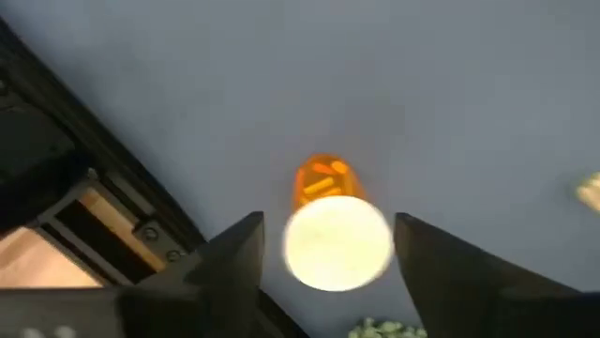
measured depth of the large orange bottle near (x=330, y=225):
12.4 cm
Euclidean distance the surface at (x=87, y=169) to the large orange bottle near (x=330, y=225):
13.7 cm
the surface at (x=448, y=197) behind the surface at (x=358, y=15) (depth):
4.5 cm
viewer distance to the surface at (x=585, y=150):
18.0 cm
depth to the surface at (x=87, y=169):
16.4 cm
the surface at (x=227, y=256) distance from viewpoint:
7.0 cm
the surface at (x=99, y=227) depth:
19.2 cm
